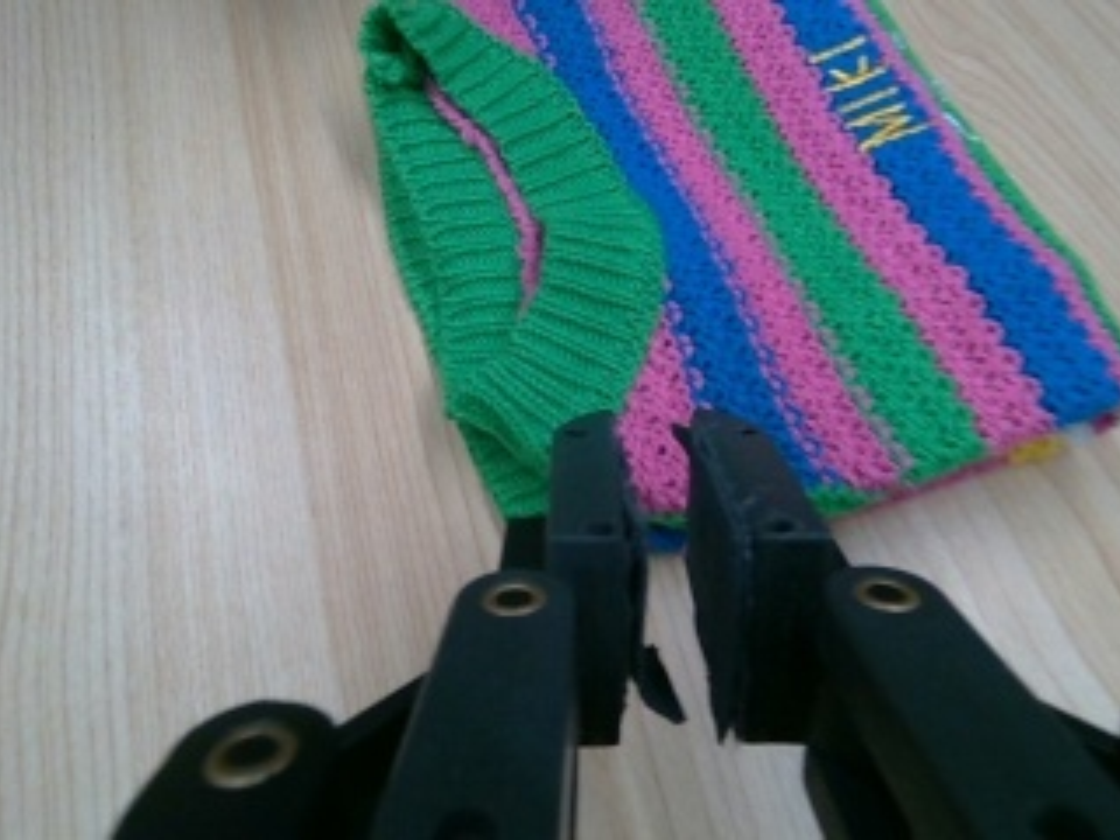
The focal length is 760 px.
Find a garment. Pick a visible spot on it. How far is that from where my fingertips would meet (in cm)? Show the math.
Where the fingertips would meet: at (650, 463), depth ~ 11.2 cm
Garment: at (712, 222), depth ~ 16.3 cm
Forward = object depth - fingertip depth = 16.3 - 11.2 = 5.1 cm
Right of the fingertips ~ 1.7 cm
Down from the fingertips ~ -4.9 cm
Total distance = sqrt(forward**2 + right**2 + down**2) = sqrt(5.1**2 + 1.7**2 + (-4.9)**2) = 7.3 cm
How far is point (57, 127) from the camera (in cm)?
17.2
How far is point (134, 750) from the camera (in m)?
0.119
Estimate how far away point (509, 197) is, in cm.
16.3
